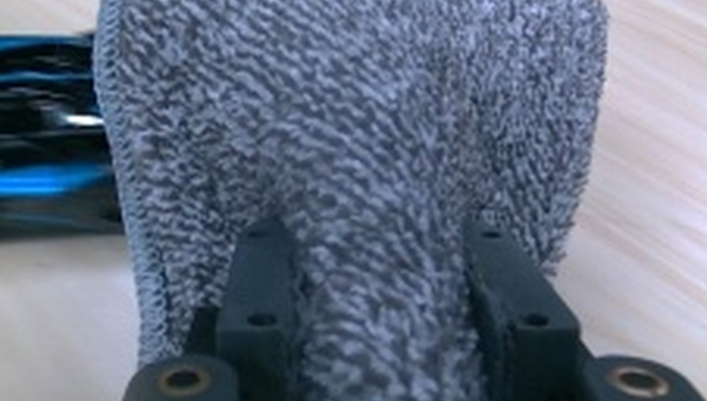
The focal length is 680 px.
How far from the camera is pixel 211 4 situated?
0.096 m

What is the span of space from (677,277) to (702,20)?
121mm

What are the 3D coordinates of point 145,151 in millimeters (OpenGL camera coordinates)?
(-29, 7, -93)

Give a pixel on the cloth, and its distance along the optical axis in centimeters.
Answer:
(351, 92), 9.1 centimeters

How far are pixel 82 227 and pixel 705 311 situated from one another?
0.183 meters

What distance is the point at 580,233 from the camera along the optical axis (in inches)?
8.44

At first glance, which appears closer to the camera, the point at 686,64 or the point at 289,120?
the point at 289,120

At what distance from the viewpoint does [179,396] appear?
0.063 m

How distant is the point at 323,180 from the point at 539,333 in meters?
0.032

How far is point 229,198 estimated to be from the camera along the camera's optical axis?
0.301ft

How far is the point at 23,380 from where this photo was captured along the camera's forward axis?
0.565ft

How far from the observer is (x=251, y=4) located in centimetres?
9.6

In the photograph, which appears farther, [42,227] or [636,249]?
[636,249]

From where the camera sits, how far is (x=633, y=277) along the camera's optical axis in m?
0.207

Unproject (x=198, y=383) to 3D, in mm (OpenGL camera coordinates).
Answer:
(-15, -18, -65)

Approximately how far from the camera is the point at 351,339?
0.259ft

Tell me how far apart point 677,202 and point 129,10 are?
188 mm

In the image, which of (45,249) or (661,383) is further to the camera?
(45,249)
